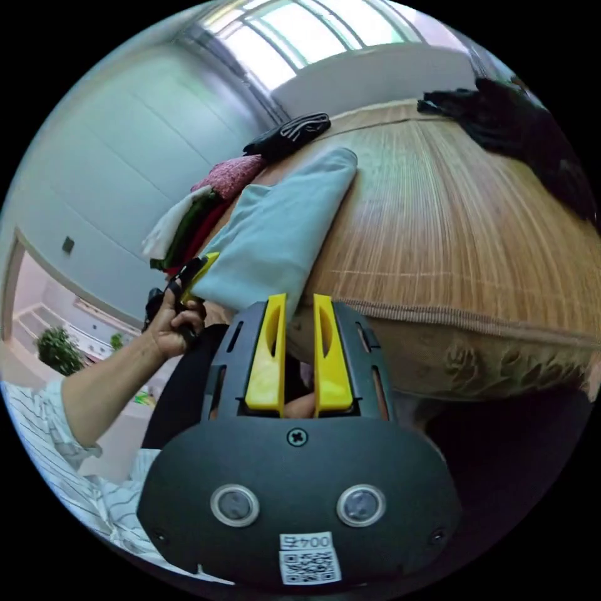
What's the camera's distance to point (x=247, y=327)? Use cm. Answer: 9
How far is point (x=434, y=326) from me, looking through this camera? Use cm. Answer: 12
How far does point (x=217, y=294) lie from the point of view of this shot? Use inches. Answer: 9
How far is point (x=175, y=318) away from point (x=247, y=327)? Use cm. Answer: 24
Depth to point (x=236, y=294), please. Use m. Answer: 0.20
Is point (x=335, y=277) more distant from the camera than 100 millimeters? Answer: Yes.
